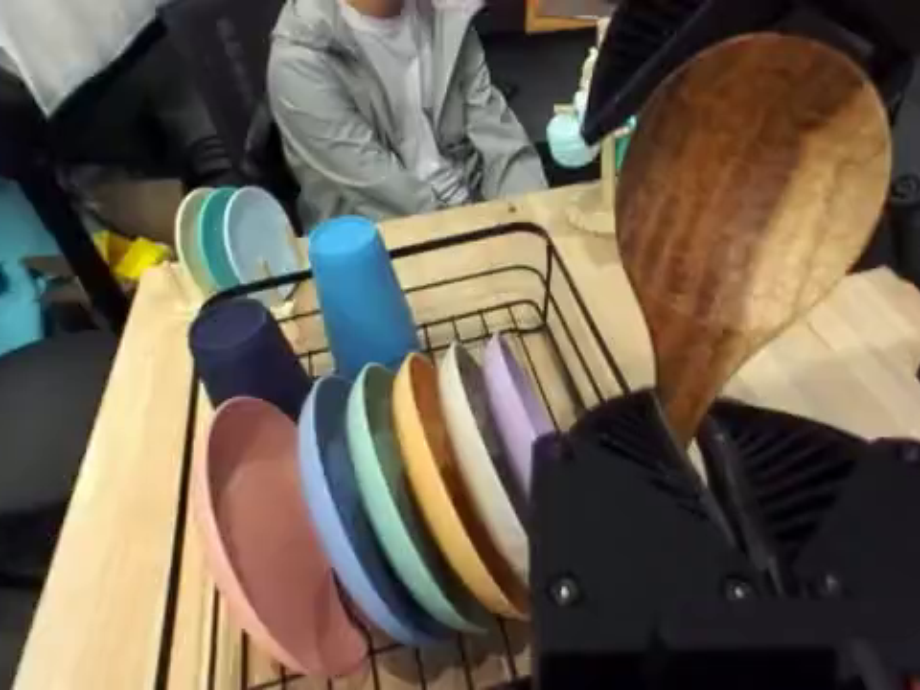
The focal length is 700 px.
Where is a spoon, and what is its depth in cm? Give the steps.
Position in the image: (744, 192)
Edges: (637, 132), (818, 300)
Size in the image = sqrt((818 - 637)^2 + (300 - 132)^2) = 247 px
Real size: about 6.3 cm
Distance = focal length * real size / size in the image = 700 * 6.3 / 247 = 17.9 cm
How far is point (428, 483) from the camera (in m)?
0.354
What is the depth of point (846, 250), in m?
0.171
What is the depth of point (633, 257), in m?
0.182
